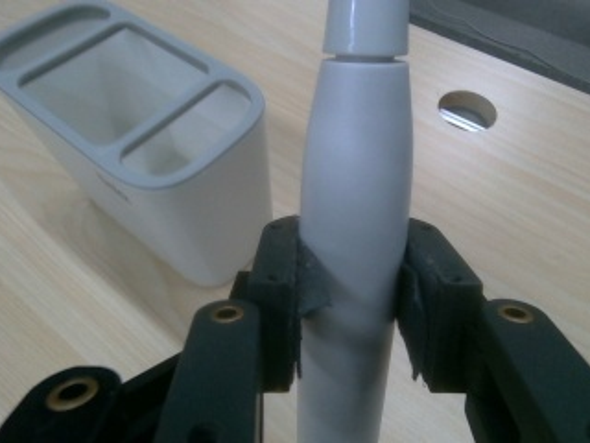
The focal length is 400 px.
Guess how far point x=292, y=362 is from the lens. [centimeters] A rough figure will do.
8

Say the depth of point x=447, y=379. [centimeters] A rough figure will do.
8

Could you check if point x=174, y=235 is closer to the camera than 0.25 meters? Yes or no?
yes

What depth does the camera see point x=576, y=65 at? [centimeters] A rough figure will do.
137

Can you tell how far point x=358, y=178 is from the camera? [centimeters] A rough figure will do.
8

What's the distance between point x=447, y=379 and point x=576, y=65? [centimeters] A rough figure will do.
172

